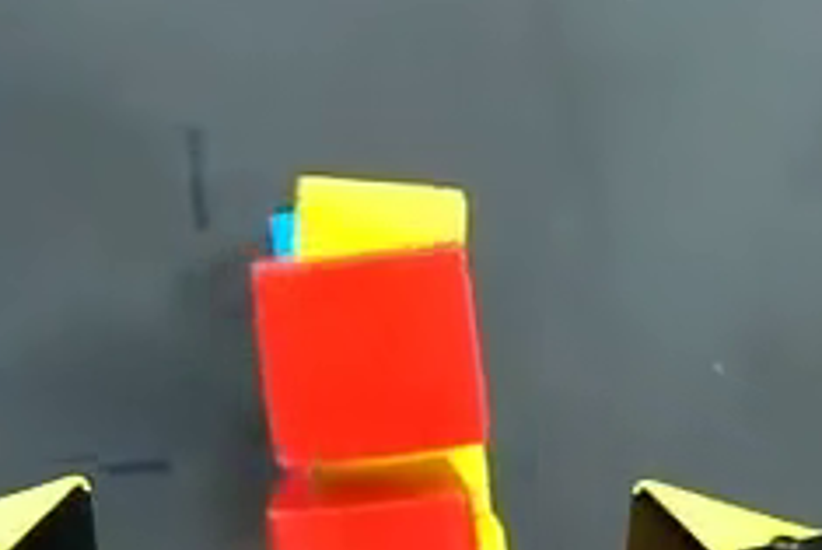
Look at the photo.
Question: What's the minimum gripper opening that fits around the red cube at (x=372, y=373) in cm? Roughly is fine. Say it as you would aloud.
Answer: Three centimetres.

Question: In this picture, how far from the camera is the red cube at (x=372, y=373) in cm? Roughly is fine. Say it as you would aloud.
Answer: Ten centimetres.

